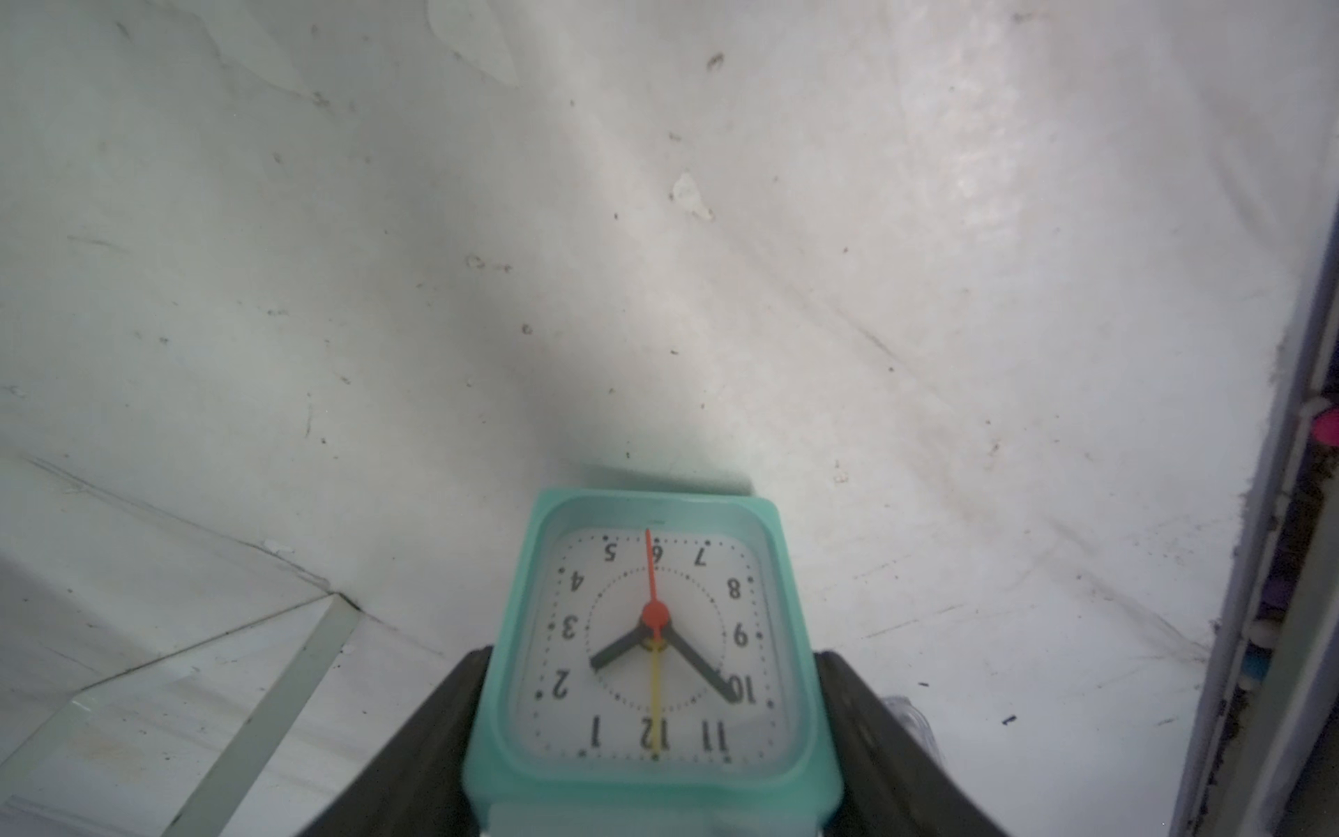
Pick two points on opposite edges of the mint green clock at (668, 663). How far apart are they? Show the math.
Real span ≈ 5.8 cm
Edges: (489, 663), (813, 663)
Span in the image = 813 - 489 = 324 px
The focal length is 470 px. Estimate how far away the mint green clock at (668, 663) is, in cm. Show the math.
Depth = focal length × real span / span in the image = 470 × 5.8 / 324 = 8.4 cm
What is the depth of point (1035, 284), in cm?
9.3
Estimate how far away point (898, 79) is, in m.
0.08
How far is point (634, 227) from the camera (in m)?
0.10
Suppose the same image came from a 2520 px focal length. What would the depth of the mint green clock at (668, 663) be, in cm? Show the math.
Depth = focal length × real span / span in the image = 2520 × 5.8 / 324 = 45.1 cm
